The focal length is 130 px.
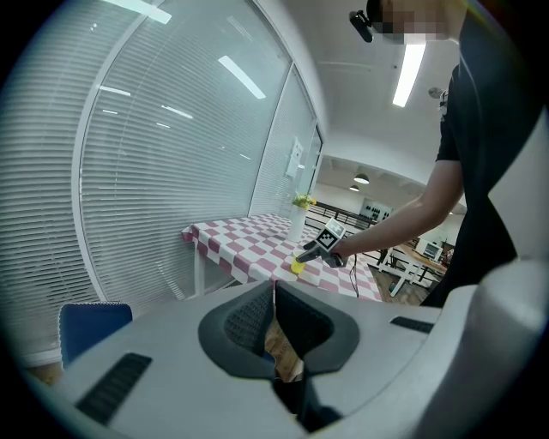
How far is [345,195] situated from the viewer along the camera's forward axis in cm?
470.1

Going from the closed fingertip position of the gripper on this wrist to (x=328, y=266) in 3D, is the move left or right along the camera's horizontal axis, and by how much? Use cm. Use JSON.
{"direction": "right", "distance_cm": 27.6}

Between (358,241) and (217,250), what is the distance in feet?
1.938

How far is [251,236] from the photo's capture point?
776 mm

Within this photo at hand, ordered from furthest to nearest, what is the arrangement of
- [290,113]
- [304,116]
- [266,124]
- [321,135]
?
[321,135]
[304,116]
[290,113]
[266,124]

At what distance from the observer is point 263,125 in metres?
0.945

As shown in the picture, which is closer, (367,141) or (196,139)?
(196,139)

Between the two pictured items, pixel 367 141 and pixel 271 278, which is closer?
pixel 271 278

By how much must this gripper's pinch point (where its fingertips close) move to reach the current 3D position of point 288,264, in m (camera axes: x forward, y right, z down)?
(0.472, 0.051, 0.169)

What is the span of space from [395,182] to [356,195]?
1656 millimetres

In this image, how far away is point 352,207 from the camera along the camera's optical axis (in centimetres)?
461.4

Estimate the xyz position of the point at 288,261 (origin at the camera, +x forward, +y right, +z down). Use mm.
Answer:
(613, 62, 216)

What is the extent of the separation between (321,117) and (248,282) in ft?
8.796

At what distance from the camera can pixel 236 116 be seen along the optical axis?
69.9 cm

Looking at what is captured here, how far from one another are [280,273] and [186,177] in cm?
66.9

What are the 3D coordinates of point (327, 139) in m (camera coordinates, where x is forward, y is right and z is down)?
(2.705, 1.226, -1.874)

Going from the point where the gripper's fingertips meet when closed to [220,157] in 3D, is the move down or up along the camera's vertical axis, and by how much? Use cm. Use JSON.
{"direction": "up", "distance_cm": 43.0}

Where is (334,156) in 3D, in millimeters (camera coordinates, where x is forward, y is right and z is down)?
(2695, 1371, -1420)

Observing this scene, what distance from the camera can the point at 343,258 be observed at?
0.407m

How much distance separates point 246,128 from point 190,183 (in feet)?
1.825

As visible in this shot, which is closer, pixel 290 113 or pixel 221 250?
pixel 221 250

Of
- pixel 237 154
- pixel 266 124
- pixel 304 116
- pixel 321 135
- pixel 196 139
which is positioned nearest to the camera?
pixel 196 139

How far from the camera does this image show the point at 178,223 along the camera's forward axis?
2.066 ft

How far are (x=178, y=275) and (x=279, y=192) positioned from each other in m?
1.314

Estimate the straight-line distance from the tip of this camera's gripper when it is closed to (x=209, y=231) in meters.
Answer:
0.669

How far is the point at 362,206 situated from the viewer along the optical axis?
4.500 meters

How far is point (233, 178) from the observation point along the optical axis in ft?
2.931
